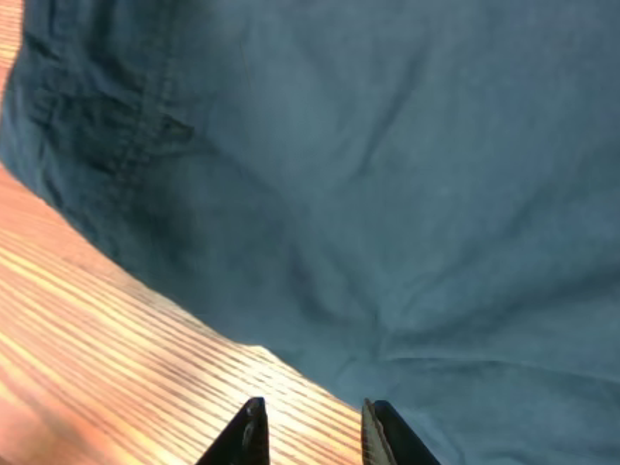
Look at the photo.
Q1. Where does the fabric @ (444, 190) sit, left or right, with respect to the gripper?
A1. Right!

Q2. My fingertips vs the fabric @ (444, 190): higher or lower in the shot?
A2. Lower.

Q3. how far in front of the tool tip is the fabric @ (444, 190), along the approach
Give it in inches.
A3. 4.8 inches.

